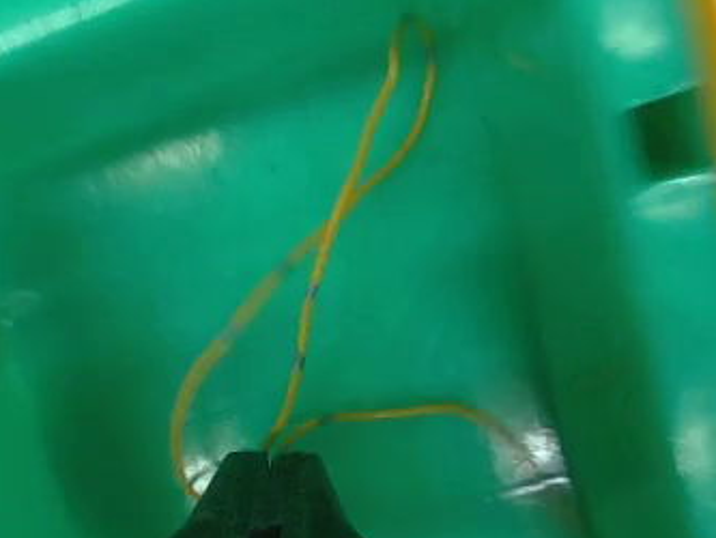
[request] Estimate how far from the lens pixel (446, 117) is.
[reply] 15 centimetres
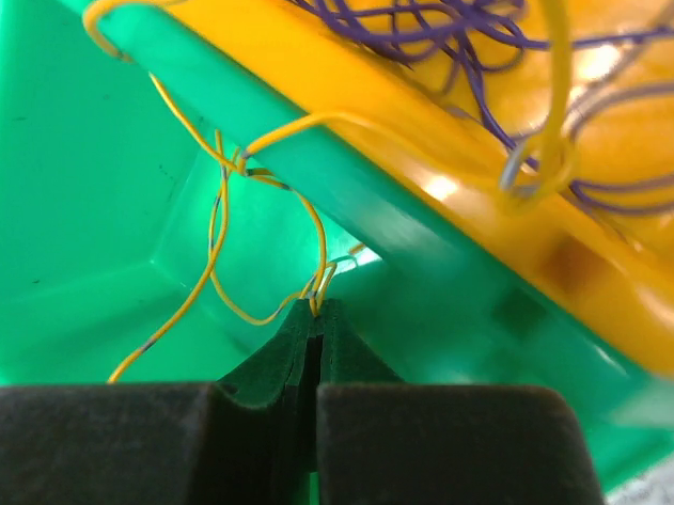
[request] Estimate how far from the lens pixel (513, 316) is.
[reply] 8 centimetres
